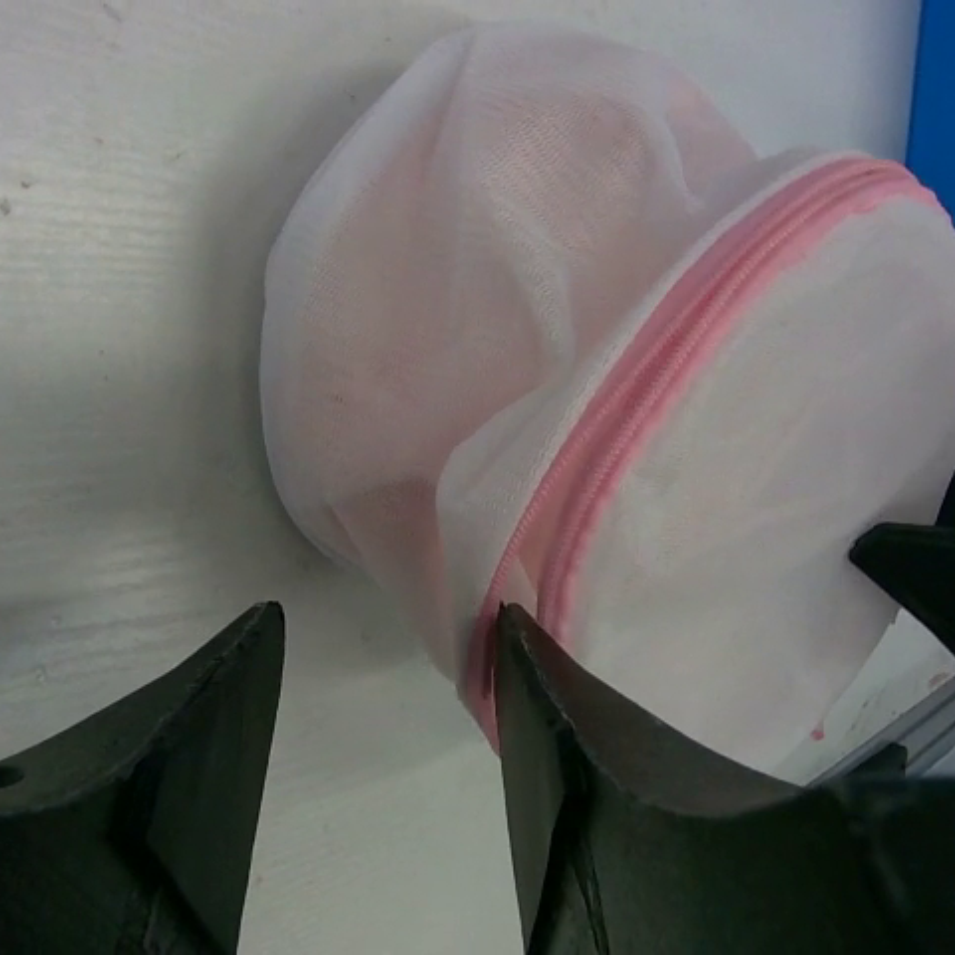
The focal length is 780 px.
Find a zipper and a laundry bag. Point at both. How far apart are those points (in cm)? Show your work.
Zipper: pixel (782, 229), depth: about 13.5 cm
Laundry bag: pixel (607, 367), depth: about 13.2 cm
Offset across the image: about 4.0 cm
Depth offset = 13.5 - 13.2 = 0.3 cm
Straight-line distance = sqrt(offset across the image^2 + depth offset^2) = sqrt(4.0^2 + 0.3^2) = 4.0 cm
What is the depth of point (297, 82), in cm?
19.5
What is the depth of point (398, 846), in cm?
25.9
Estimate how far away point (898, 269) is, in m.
0.160
